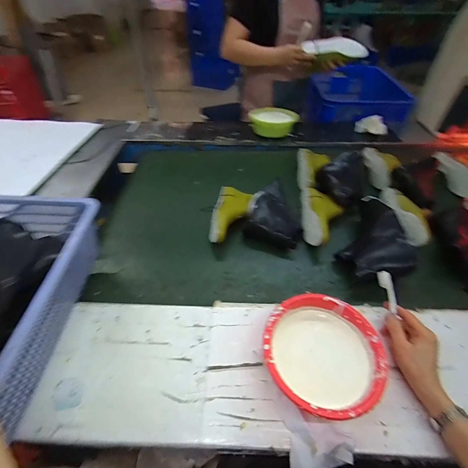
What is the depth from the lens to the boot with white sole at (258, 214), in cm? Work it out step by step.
Edge pixels: (209, 227), (301, 227)
Real size parallel to the image plane: about 26.2 cm
Size in the image = 301 - 209 = 92 px
Focal length: about 260 px
Distance from the camera = focal length * real size / size in the image = 260 * 26.2 / 92 = 74.0 cm
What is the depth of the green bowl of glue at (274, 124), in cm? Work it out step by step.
Edge pixels: (248, 118), (299, 118)
Real size parallel to the image plane: about 22.0 cm
Size in the image = 299 - 248 = 51 px
Distance from the camera = focal length * real size / size in the image = 260 * 22.0 / 51 = 112.2 cm
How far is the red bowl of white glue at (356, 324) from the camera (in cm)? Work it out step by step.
Edge pixels: (325, 295), (326, 419)
Real size parallel to the image plane: about 21.5 cm
Size in the image = sqrt((326 - 325)^2 + (419 - 295)^2) = 124 px
Distance from the camera = focal length * real size / size in the image = 260 * 21.5 / 124 = 45.1 cm
